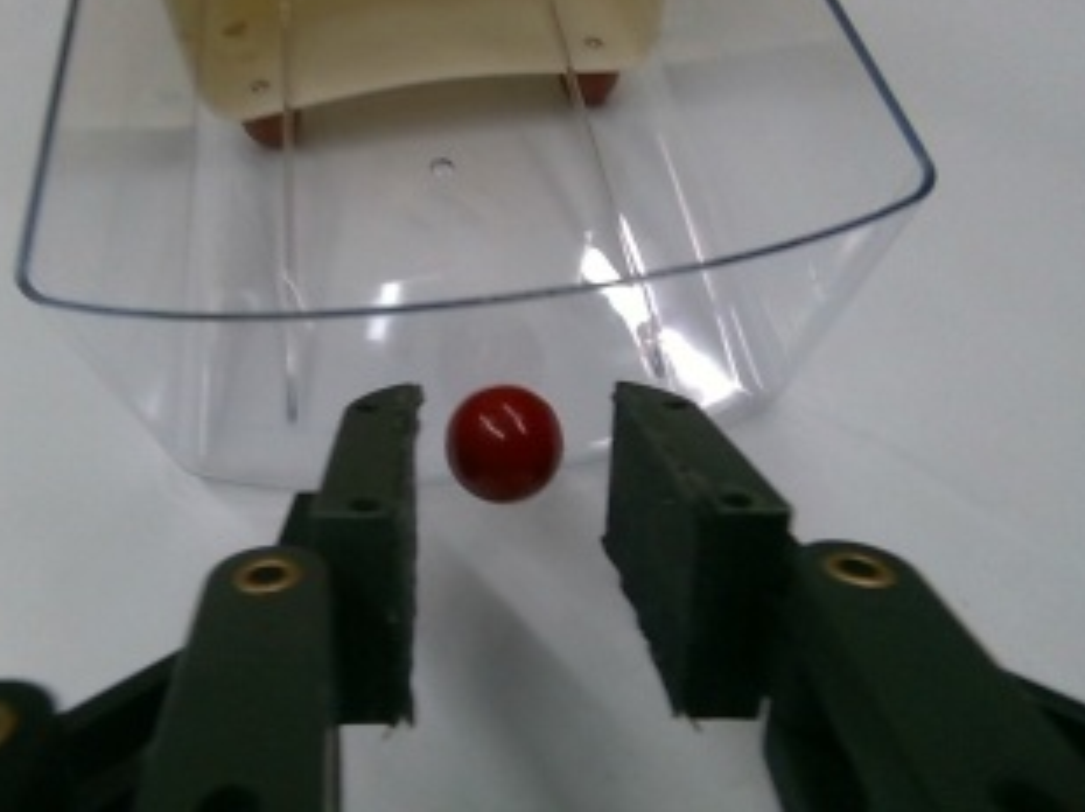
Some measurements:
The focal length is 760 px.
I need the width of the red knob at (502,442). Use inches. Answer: 0.5 in wide.
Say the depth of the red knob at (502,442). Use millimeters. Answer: 88 mm.
